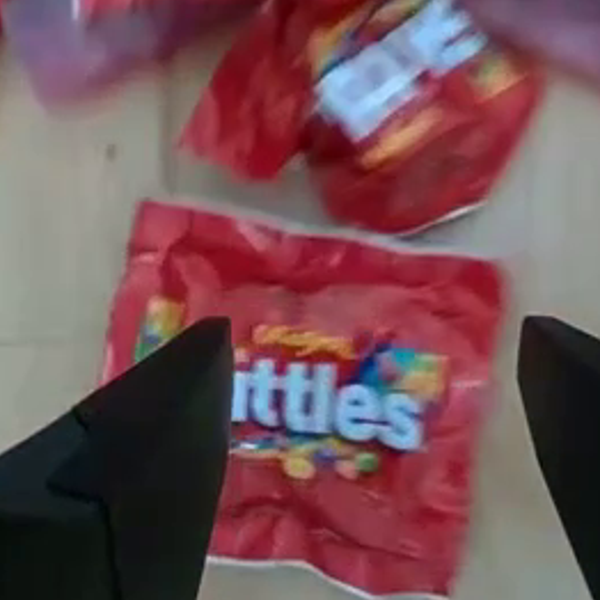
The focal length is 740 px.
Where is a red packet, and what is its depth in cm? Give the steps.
Position in the image: (362, 319)
Edge pixels: (264, 563), (323, 236)
Size in the image = sqrt((323 - 264)^2 + (563 - 236)^2) = 332 px
Physical size: about 6.7 cm
Depth = focal length * physical size / size in the image = 740 * 6.7 / 332 = 14.9 cm
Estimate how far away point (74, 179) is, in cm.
16.8
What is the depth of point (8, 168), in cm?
16.9
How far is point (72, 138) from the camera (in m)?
0.17
